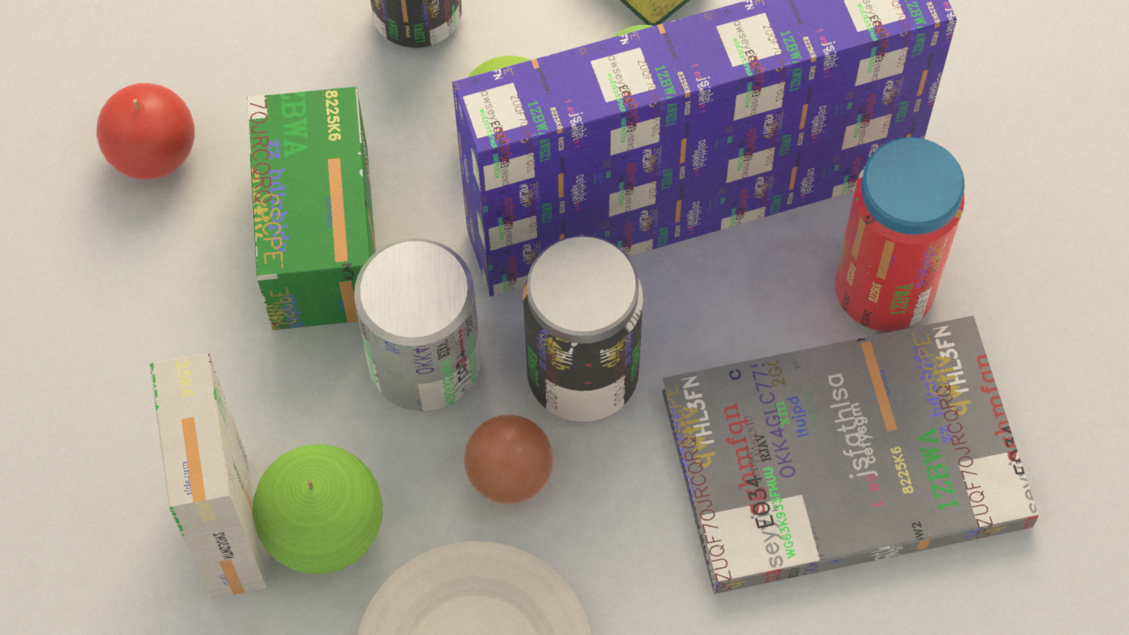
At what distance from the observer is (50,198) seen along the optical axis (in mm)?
1540

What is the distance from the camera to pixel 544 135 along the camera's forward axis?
133.6cm

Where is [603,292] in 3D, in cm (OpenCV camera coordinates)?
(2.4, -1.5, 135.7)

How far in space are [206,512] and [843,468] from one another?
1.338 ft

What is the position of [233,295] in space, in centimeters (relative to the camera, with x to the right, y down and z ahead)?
(-22.2, -1.5, 150.7)

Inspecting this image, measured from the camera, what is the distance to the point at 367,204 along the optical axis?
146.1 cm

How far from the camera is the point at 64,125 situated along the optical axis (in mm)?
1564

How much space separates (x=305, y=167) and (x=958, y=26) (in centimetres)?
47.9

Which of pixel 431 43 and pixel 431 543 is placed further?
pixel 431 43

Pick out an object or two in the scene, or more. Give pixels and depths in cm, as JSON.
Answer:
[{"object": "jar", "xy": [582, 328], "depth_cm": 134.7}]

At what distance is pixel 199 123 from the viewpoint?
1564 millimetres

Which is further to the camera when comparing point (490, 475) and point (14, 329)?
point (14, 329)

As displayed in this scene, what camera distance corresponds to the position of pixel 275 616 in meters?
1.411

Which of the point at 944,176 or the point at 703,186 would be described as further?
the point at 703,186

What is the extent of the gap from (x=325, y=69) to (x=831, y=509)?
0.477 meters

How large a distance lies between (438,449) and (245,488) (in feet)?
0.439

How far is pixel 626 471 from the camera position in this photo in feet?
4.759

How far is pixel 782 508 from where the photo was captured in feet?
4.650
